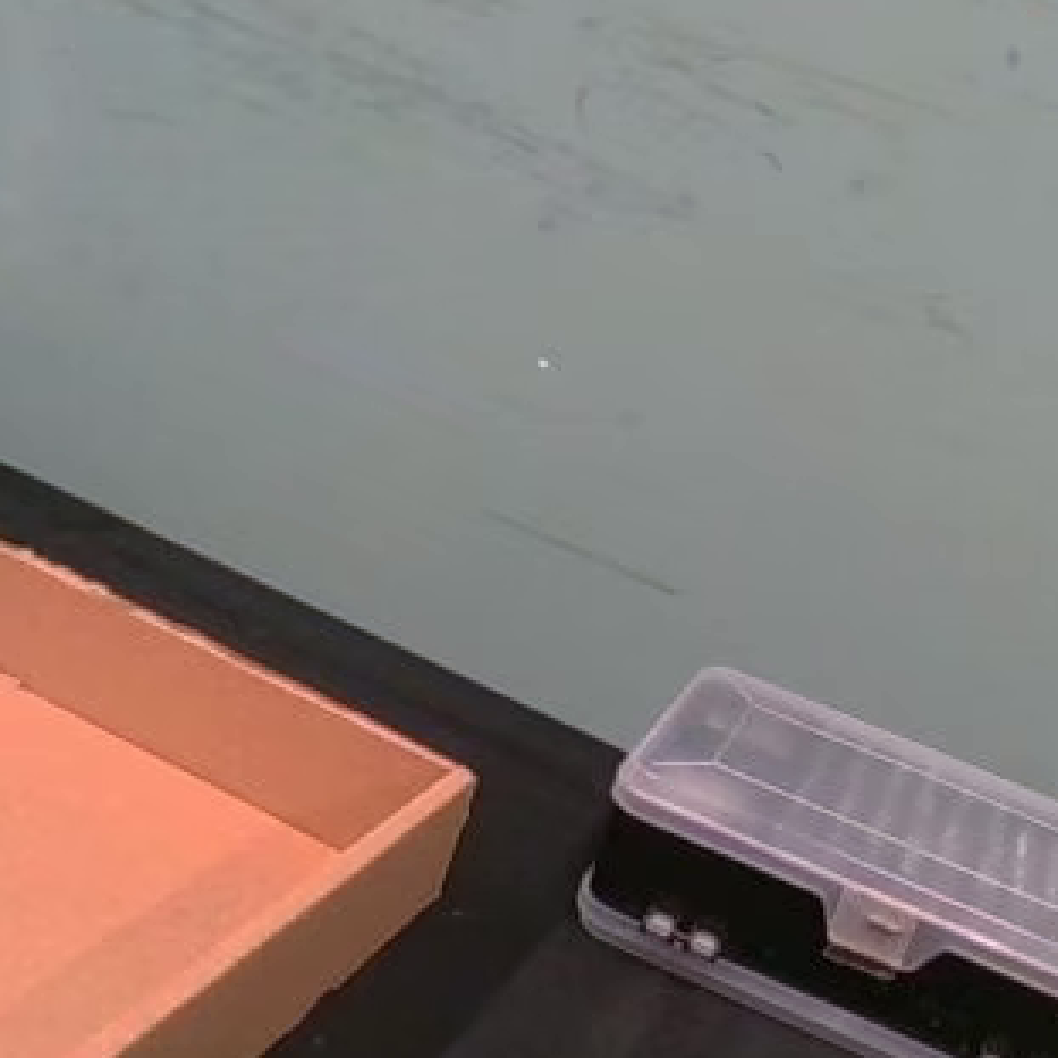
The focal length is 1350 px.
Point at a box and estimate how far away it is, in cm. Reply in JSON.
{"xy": [831, 875], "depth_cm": 34.3}
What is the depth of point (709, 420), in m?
0.677
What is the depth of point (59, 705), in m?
0.376
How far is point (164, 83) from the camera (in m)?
0.711
